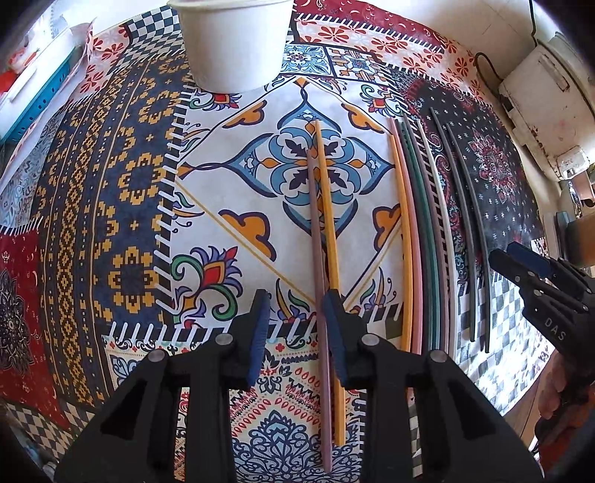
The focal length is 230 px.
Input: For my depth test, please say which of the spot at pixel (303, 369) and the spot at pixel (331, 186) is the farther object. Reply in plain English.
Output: The spot at pixel (331, 186) is further away.
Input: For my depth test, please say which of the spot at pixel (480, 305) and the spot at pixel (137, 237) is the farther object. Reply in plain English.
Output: The spot at pixel (480, 305) is further away.
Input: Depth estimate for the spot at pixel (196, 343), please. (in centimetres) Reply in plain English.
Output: About 11.5 centimeters from the camera.
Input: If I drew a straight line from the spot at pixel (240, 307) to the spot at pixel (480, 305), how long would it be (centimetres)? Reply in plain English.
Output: That's roughly 19.8 centimeters.
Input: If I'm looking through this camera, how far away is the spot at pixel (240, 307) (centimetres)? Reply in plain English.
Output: It's about 12.5 centimeters away.
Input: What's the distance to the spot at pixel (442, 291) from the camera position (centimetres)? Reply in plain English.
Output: About 14.1 centimeters from the camera.
